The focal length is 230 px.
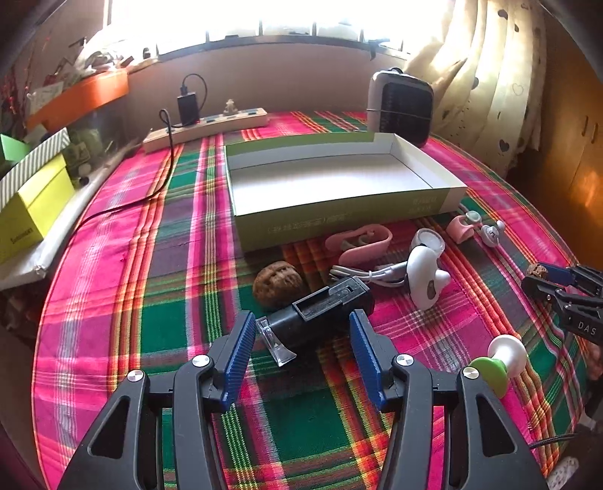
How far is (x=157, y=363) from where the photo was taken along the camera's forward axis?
0.11 meters

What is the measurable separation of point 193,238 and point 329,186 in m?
0.15

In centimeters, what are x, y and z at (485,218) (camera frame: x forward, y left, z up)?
(22.4, -23.5, 4.8)

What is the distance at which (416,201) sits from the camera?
7.48 inches

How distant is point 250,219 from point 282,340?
8.2cm

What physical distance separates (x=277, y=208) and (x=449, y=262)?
5.98 inches

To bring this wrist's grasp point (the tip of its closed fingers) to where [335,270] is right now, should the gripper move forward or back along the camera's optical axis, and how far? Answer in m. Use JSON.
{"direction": "forward", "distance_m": 0.025}

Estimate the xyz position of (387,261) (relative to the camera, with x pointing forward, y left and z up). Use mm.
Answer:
(173, -68, -4)

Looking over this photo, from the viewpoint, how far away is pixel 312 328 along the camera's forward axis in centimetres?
11.5

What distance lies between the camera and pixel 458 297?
150 millimetres

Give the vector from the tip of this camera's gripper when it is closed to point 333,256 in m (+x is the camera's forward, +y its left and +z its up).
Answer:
(0.044, -0.025, 0.034)

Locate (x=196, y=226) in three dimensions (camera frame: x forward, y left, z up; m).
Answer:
(0.197, 0.096, 0.027)

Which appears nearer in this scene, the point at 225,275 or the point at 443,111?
the point at 225,275

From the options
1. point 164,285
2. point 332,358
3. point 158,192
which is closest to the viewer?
point 332,358

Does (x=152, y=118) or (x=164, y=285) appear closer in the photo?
(x=164, y=285)

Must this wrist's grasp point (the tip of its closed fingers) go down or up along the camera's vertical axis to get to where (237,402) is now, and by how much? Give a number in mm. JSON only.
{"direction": "down", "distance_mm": 44}

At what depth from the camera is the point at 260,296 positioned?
132 millimetres

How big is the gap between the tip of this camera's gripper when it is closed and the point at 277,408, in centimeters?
5.5

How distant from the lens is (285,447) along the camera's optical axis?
8.8 centimetres

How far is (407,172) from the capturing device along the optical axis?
27.7cm

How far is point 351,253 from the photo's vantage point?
159 millimetres

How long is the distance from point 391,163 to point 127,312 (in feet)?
1.13

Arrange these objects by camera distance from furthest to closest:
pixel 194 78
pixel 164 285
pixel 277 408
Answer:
pixel 194 78, pixel 164 285, pixel 277 408

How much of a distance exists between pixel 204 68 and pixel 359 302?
0.64 m

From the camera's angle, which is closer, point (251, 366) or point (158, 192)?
point (251, 366)

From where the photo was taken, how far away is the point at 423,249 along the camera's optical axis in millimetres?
143

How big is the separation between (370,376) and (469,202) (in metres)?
0.28
